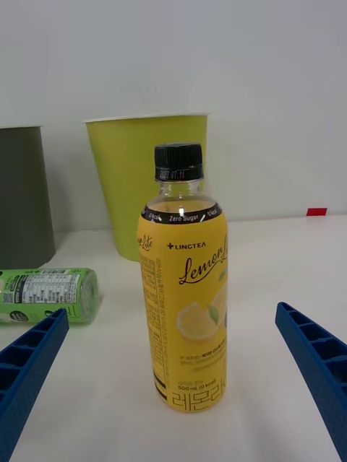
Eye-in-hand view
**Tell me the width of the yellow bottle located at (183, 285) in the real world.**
Around 5.9 centimetres.

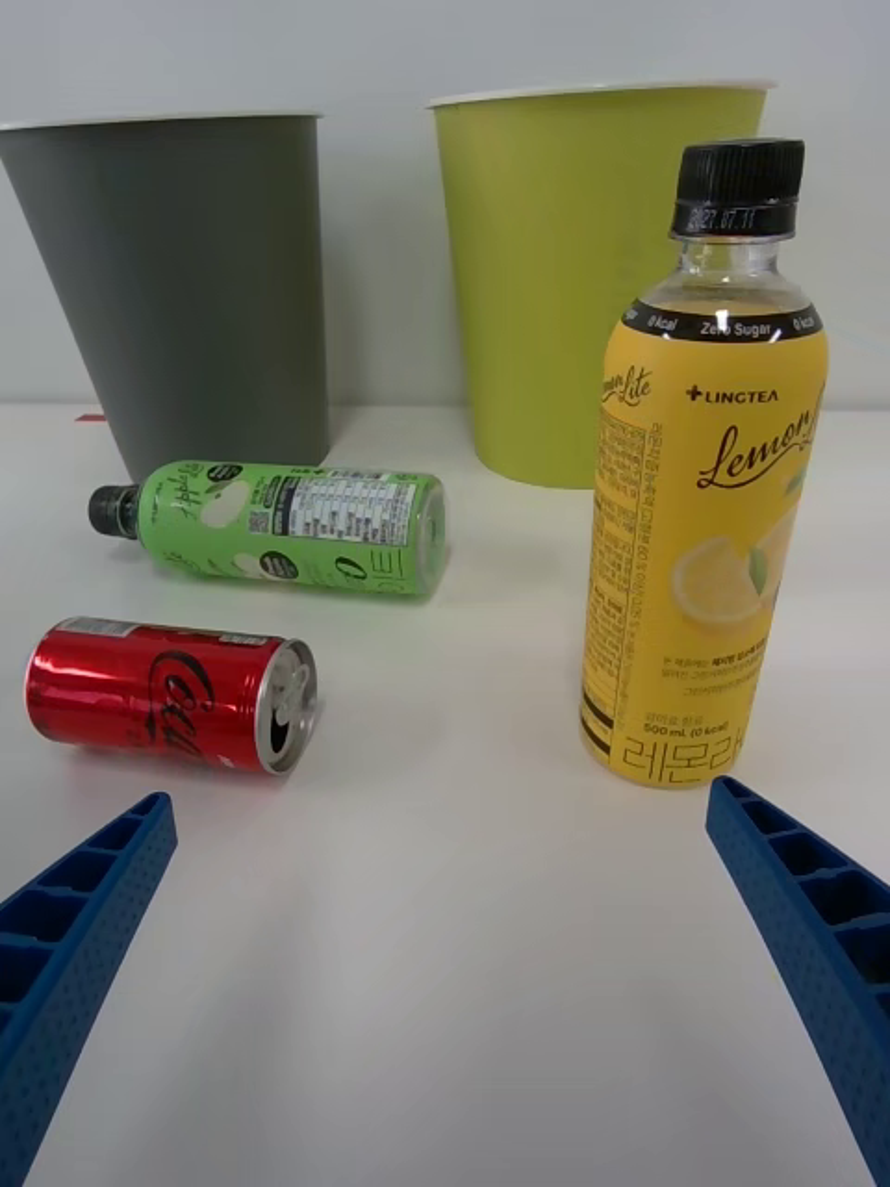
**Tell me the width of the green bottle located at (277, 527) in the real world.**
Around 6.3 centimetres.

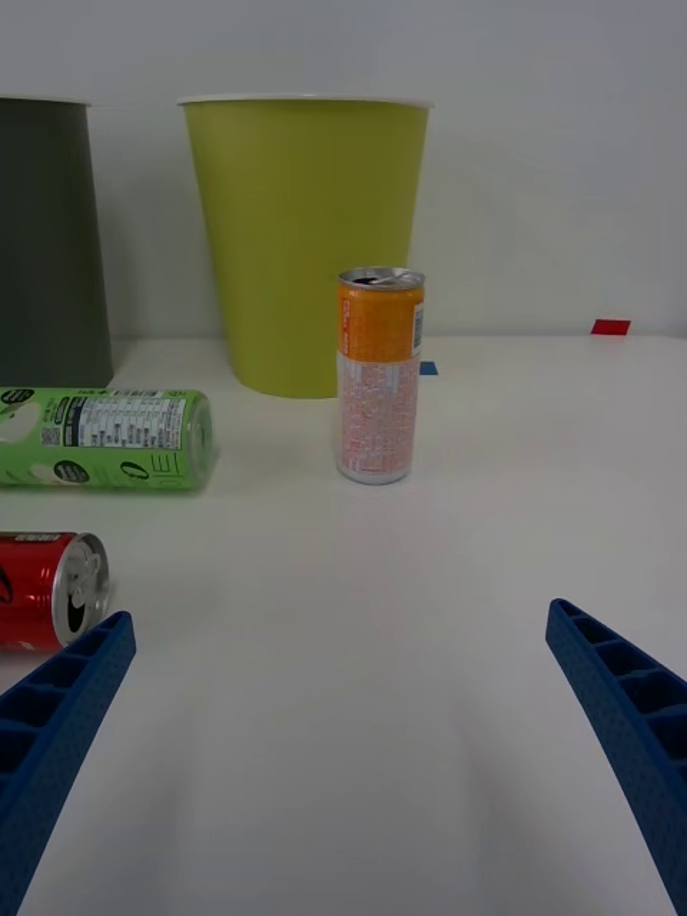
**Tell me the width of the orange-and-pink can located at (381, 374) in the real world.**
Around 5.0 centimetres.

